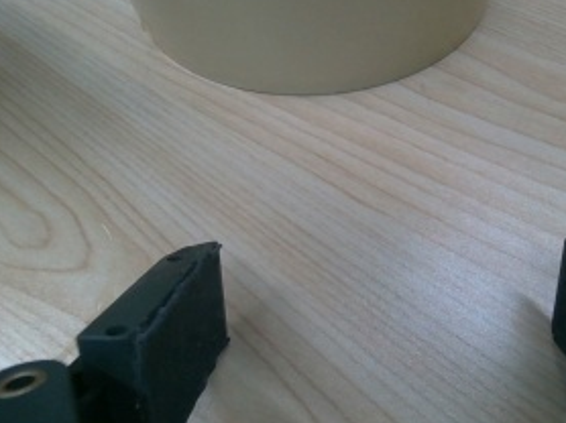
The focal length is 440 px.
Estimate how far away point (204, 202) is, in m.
0.121
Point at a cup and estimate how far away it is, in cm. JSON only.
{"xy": [271, 41], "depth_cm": 12.2}
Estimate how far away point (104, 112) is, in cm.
13.7
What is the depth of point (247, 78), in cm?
13.6
